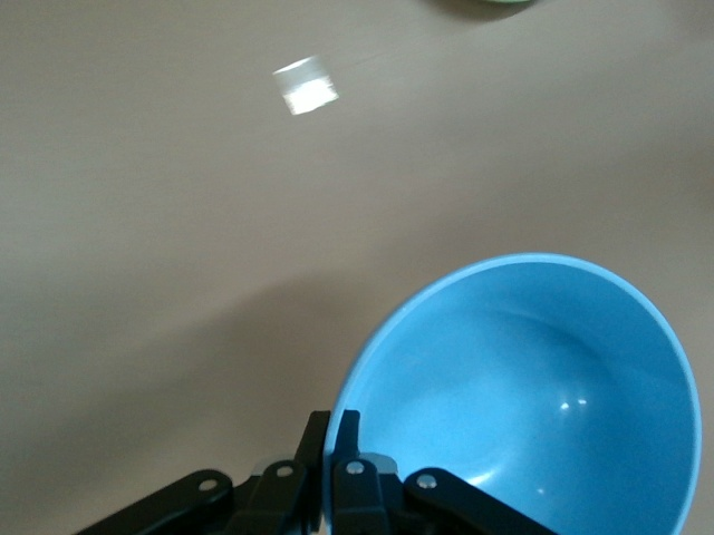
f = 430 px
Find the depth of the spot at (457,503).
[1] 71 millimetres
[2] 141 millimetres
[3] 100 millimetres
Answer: [3]
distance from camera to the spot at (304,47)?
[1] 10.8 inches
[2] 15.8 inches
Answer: [1]
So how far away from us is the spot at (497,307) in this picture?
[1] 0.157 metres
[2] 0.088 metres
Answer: [1]
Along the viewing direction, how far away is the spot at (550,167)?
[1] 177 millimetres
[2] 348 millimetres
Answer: [2]
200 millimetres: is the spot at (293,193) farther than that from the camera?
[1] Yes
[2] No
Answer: [1]
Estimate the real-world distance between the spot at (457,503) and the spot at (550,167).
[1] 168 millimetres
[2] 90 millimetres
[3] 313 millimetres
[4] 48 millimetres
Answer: [3]
